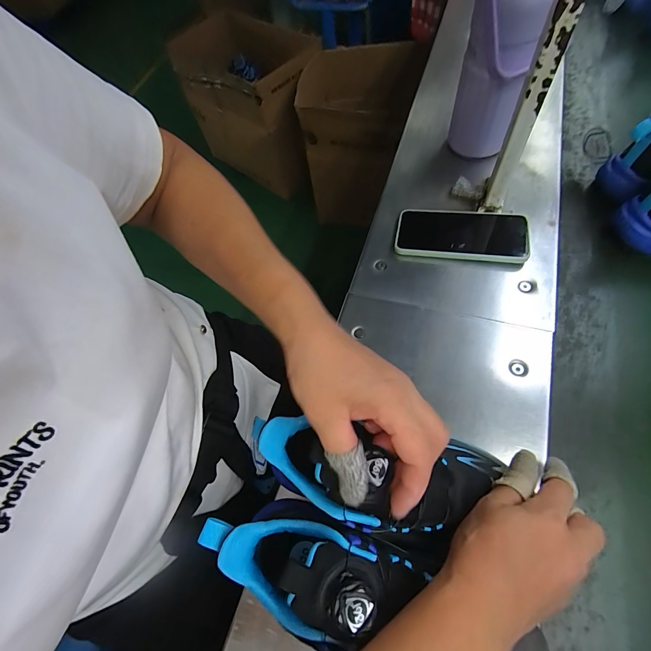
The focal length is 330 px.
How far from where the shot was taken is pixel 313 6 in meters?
1.252

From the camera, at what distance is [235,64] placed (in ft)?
4.856

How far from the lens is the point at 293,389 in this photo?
8.31 inches

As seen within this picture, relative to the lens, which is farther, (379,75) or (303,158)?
(303,158)

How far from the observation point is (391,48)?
3.658 feet

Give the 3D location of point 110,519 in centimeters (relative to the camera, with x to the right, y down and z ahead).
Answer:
(-10.9, 9.8, 16.5)

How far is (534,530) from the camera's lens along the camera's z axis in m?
0.212

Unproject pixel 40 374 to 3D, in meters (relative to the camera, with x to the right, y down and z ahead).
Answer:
(-0.128, 0.022, 0.147)

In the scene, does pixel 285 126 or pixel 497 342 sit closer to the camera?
pixel 497 342

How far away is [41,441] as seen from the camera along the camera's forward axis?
148 mm

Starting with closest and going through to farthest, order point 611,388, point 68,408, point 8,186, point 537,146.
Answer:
point 8,186
point 68,408
point 611,388
point 537,146

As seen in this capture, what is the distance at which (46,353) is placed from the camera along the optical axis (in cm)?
14.9

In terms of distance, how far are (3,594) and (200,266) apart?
21.4cm

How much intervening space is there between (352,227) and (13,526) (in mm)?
1365

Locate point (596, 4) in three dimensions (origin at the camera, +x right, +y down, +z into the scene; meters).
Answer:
(0.574, -0.681, 0.716)

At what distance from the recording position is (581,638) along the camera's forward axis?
0.267 m

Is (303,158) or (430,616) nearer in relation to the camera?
(430,616)

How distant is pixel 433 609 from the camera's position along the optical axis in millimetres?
184

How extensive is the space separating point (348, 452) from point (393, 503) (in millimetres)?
46

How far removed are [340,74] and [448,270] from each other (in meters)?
1.115

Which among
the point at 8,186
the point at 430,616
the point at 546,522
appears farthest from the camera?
the point at 546,522

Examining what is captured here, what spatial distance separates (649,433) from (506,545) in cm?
25.1

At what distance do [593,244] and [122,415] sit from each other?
21.84 inches
